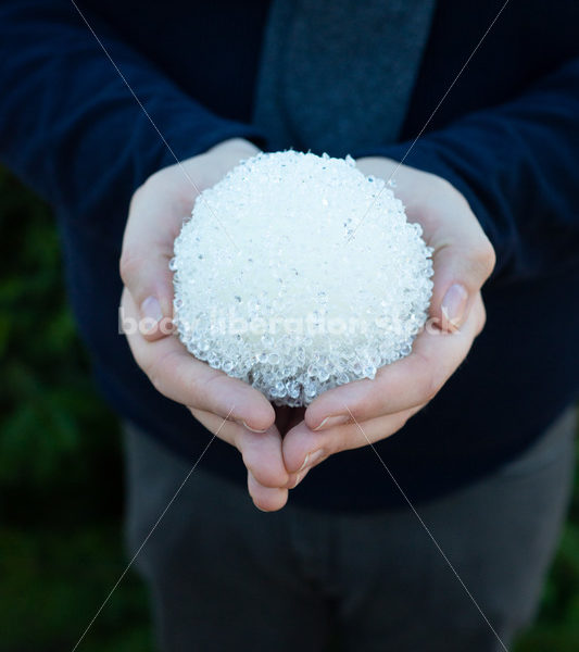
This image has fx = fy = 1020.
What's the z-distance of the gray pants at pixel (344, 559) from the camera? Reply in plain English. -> The gray pants at pixel (344, 559) lies at roughly 90.0 cm from the camera.
